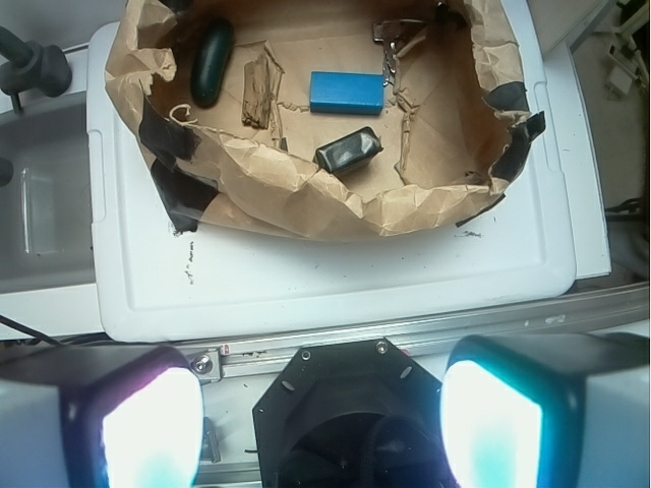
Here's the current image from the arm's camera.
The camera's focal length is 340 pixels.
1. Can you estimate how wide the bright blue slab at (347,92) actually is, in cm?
3.5 cm
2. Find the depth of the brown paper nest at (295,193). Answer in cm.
17.4 cm
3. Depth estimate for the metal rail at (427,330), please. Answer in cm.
28.3 cm
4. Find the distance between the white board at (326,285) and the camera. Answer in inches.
11.2 in
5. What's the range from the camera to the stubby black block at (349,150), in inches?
10.0 in
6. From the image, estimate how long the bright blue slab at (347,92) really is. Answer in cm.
6.2 cm
